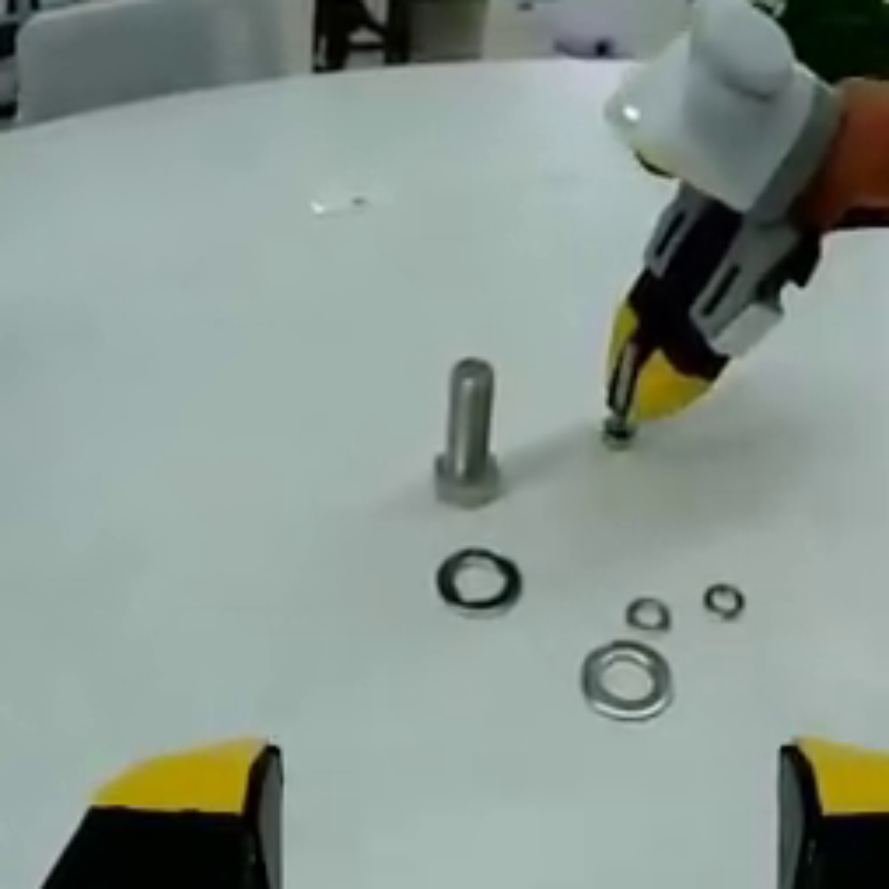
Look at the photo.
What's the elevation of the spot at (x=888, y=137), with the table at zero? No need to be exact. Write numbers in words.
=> nineteen centimetres
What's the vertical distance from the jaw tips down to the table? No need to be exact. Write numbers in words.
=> thirteen centimetres
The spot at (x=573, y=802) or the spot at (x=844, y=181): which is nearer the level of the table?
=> the spot at (x=573, y=802)
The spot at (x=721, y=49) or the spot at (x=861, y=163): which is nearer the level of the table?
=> the spot at (x=861, y=163)
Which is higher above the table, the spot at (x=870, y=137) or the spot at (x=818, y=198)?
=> the spot at (x=870, y=137)
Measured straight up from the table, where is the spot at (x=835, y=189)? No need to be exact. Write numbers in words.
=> seventeen centimetres
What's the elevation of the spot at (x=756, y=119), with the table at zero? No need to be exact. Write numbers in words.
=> nineteen centimetres
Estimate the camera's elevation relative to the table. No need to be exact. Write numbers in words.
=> twenty-four centimetres
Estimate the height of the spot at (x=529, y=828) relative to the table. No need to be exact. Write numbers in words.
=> zero centimetres
